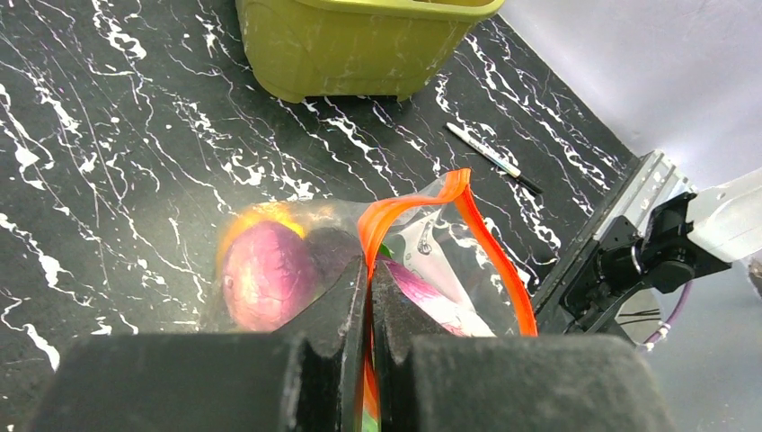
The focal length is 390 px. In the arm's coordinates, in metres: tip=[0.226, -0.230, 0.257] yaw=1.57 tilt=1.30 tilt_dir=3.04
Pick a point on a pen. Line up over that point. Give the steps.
Pen: at (461, 134)
Where the gripper would land: (282, 338)
Gap right in the picture ≈ 0.212 m
Gap up in the picture ≈ 0.274 m
Picture right, in the arm's axes = (cos(yaw), sin(yaw)) = (cos(1.57), sin(1.57)) = (0.001, 1.000)
Picture up, in the arm's axes = (-sin(yaw), cos(yaw)) = (-1.000, 0.001)
Move = gap right × picture right + gap up × picture up = 0.212 × (0.001, 1.000) + 0.274 × (-1.000, 0.001) = (-0.274, 0.212) m
Goal = tip + move = (0.226, -0.230) + (-0.274, 0.212) = (-0.048, -0.018) m
Length of the move = √((-0.274)² + 0.212²) = 0.346 m
Lined up before moving (within 0.02 m)? 0.346 ≥ 0.02, so no
